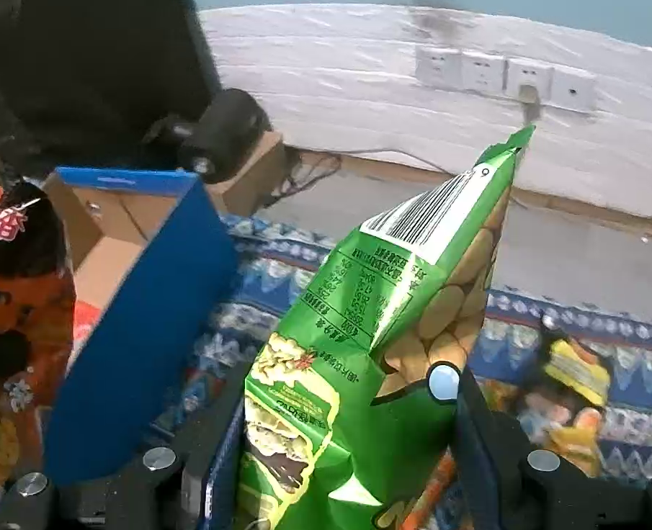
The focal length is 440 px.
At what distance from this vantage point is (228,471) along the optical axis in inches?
3.22

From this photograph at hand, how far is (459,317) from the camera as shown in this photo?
0.322ft

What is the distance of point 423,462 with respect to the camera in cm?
9.5

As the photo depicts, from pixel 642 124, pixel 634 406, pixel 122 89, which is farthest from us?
pixel 122 89

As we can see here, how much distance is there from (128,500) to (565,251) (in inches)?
36.17

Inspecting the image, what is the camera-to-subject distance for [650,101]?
0.599 metres

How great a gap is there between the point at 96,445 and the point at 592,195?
3.131 feet

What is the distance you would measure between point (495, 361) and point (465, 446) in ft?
0.865

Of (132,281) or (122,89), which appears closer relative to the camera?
(132,281)

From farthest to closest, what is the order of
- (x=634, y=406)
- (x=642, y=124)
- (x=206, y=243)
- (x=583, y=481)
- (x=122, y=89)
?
(x=122, y=89) > (x=642, y=124) > (x=206, y=243) > (x=634, y=406) > (x=583, y=481)

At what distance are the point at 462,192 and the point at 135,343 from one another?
0.927 feet

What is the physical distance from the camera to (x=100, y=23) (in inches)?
26.29

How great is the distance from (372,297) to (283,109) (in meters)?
0.998

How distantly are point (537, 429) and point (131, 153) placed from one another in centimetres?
89.9

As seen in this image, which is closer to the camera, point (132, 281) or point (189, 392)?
point (132, 281)

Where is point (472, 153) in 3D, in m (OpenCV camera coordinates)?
(0.309, -0.238, 0.890)

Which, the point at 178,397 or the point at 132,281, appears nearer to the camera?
the point at 132,281

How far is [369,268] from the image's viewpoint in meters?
0.101

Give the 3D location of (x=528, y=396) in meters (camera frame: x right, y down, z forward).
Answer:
(0.132, 0.087, 0.261)

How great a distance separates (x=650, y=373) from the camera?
282mm

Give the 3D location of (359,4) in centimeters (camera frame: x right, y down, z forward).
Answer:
(5.6, -48.7, 72.9)

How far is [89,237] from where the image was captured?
493mm

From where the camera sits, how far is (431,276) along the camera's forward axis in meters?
0.092
